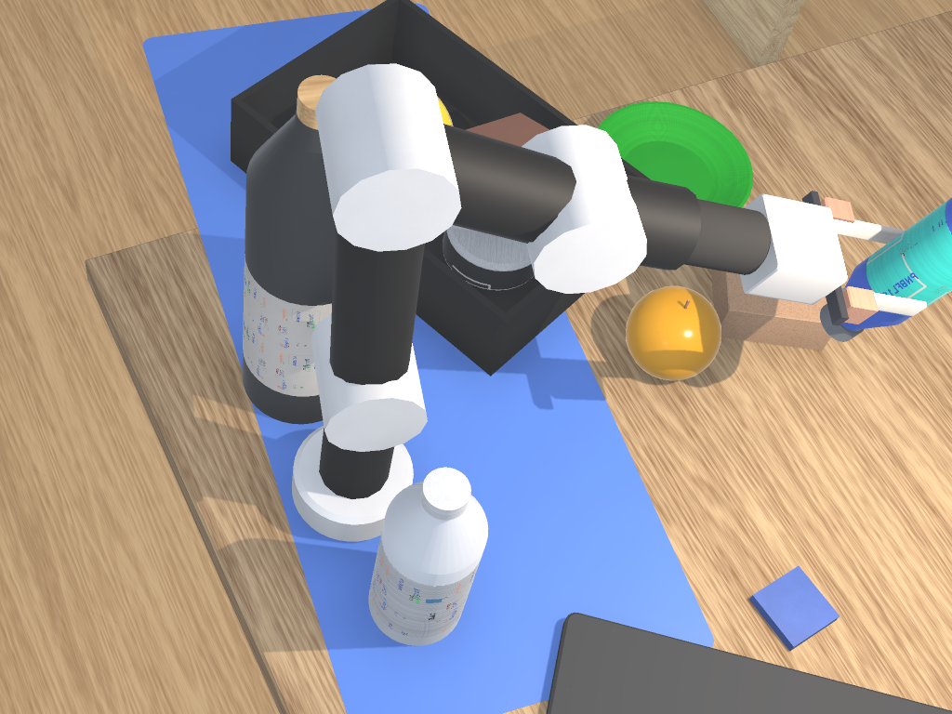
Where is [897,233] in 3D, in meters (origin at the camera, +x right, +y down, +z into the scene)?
(0.280, -0.082, 0.924)

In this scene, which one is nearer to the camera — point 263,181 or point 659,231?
point 659,231

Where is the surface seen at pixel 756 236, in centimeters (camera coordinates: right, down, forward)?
(16.9, -7.3, 84.0)

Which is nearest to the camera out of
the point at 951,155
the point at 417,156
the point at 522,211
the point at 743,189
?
the point at 417,156

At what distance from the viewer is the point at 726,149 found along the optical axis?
1.268 m

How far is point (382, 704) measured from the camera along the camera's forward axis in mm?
948

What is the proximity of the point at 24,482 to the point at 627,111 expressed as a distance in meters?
0.945

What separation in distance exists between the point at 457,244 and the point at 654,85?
1295 mm

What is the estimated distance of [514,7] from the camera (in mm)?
2387

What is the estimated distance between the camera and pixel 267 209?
869mm

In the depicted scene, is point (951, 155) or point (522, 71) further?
point (522, 71)

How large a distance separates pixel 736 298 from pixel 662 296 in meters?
0.080

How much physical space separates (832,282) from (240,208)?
1.715 ft

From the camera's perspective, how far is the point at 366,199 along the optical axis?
69.7cm

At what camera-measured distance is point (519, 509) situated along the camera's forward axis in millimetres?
1048

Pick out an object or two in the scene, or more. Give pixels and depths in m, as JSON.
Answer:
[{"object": "bottle", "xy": [904, 271], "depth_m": 0.897}, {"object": "tile", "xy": [794, 608], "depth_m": 1.027}]

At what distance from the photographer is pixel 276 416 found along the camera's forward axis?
105.4 centimetres

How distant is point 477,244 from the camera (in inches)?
44.65
